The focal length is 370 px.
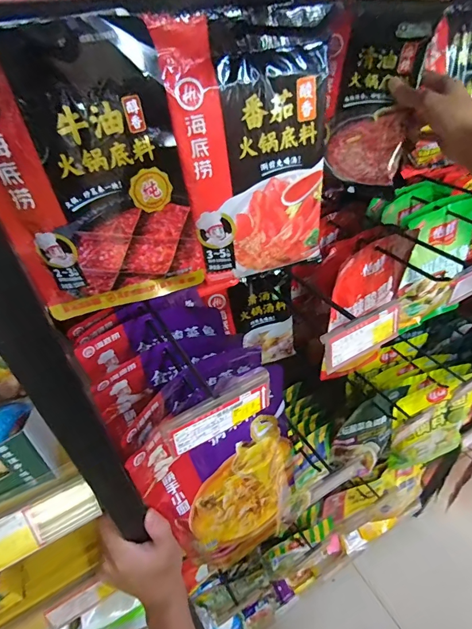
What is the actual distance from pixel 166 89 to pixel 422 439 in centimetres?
84.9

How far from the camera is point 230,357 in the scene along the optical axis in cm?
45.3

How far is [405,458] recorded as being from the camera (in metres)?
0.86

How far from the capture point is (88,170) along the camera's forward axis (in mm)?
302

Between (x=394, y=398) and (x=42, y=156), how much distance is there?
29.00 inches

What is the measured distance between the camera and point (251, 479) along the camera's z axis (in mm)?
457

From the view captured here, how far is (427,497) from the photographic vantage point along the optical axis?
1330 millimetres

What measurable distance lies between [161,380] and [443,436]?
2.352 ft

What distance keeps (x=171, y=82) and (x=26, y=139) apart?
118 mm

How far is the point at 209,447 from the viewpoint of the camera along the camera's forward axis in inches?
16.49

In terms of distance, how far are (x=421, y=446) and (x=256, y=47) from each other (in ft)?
2.81

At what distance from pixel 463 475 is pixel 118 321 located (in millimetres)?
1398

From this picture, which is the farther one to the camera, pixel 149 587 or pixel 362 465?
pixel 362 465

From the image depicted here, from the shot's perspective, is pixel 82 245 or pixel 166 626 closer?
pixel 82 245

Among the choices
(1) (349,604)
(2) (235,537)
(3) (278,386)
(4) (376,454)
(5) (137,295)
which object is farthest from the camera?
(1) (349,604)

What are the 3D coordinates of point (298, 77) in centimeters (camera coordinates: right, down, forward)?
(5.3, -20.0, 32.2)

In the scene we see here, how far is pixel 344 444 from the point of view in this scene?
31.07 inches

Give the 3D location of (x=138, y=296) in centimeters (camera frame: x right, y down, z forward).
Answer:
(-10.3, -1.8, 39.4)

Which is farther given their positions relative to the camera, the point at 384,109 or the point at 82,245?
the point at 384,109

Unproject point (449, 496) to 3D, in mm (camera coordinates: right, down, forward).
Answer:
(806, 687, 1383)

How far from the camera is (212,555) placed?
45.6 cm

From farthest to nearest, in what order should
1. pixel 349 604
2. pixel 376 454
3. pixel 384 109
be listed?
1. pixel 349 604
2. pixel 376 454
3. pixel 384 109

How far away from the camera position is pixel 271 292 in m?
0.59
